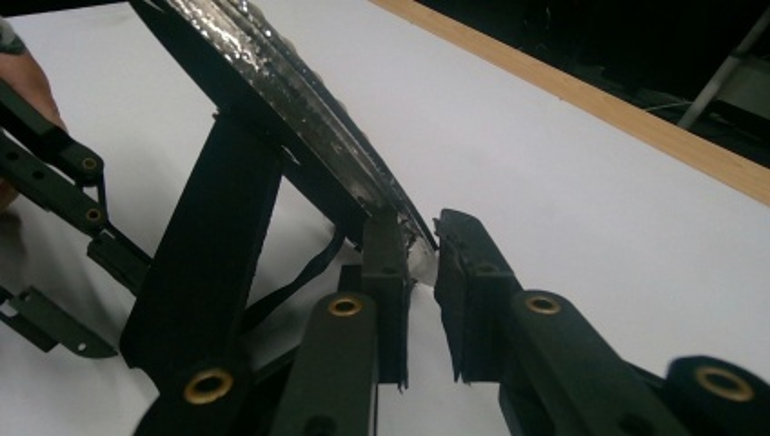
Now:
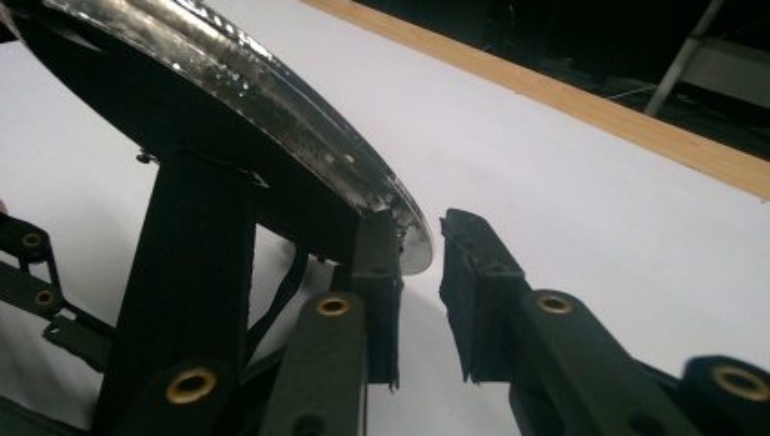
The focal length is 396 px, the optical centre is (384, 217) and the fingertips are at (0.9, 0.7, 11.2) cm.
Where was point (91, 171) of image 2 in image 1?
[140, 119]
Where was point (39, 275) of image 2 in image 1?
[90, 195]
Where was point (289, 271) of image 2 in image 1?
[325, 249]
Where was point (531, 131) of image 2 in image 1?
[572, 138]
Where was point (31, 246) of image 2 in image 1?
[88, 168]
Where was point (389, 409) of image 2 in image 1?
[398, 408]
